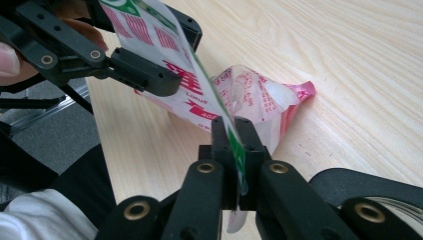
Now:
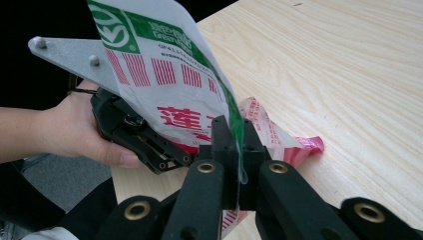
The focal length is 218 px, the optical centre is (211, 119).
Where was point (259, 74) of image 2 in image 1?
[258, 33]
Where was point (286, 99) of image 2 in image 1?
[285, 60]
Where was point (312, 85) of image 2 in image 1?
[314, 45]
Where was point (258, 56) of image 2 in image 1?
[257, 13]
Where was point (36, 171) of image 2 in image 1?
[25, 137]
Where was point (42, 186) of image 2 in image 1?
[32, 152]
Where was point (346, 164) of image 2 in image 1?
[343, 127]
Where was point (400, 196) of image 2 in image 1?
[394, 159]
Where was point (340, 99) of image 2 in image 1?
[342, 61]
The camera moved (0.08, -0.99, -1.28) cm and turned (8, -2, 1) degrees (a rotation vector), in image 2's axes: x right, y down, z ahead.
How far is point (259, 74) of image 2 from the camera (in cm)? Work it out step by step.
In image 1: (258, 33)
Lens distortion: small
Corrected for the turn = (258, 33) rotated by (-8, 2, -1) degrees = (263, 65)
Disparity in y = 65 - 74 = -9 px, too small to triangulate
Depth by eye: about 29.7 cm
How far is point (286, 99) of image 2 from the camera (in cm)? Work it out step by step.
In image 1: (285, 60)
Lens distortion: small
Corrected for the turn = (285, 60) rotated by (-8, 2, -1) degrees = (291, 90)
Disparity in y = 90 - 99 = -9 px, too small to triangulate
Depth by eye: about 26.0 cm
